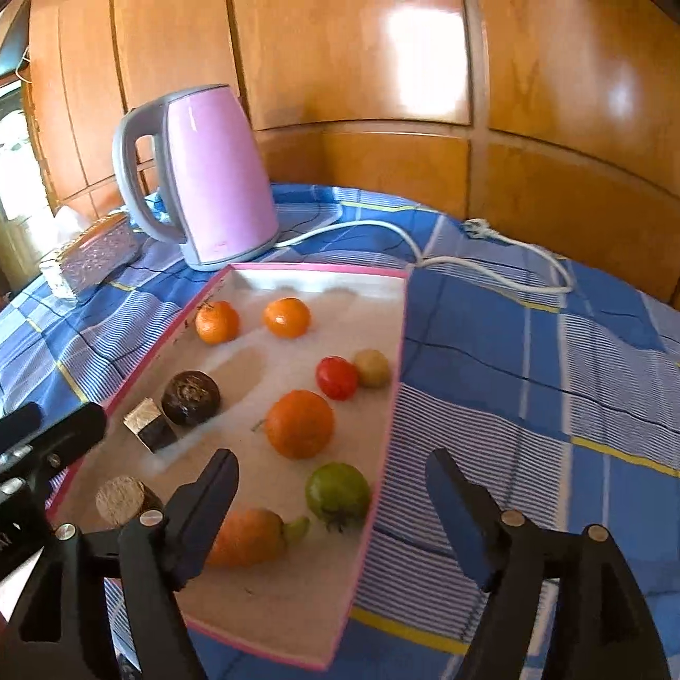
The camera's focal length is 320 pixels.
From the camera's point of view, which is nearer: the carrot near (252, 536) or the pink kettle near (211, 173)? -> The carrot is nearer the lens.
